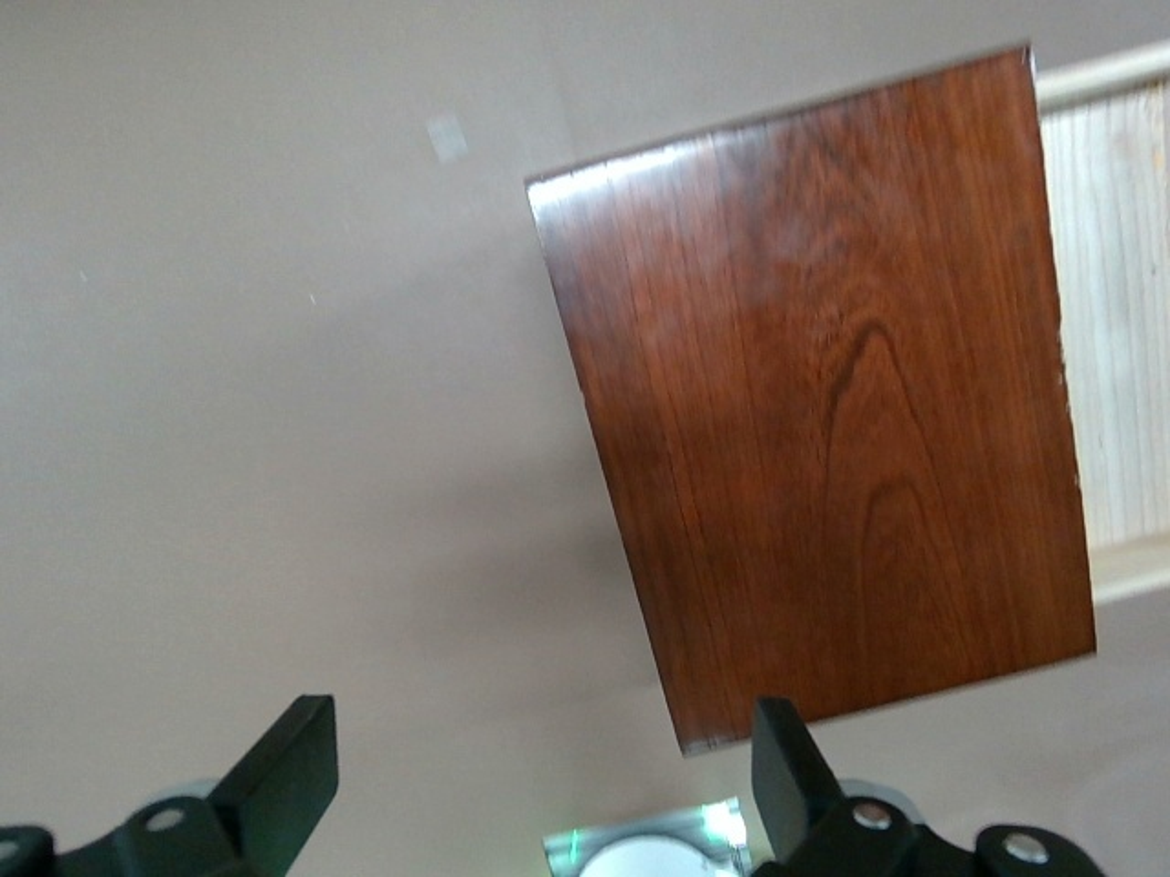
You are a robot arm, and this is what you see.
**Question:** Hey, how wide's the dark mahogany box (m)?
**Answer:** 0.253

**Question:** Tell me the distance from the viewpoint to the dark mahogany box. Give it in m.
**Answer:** 0.380

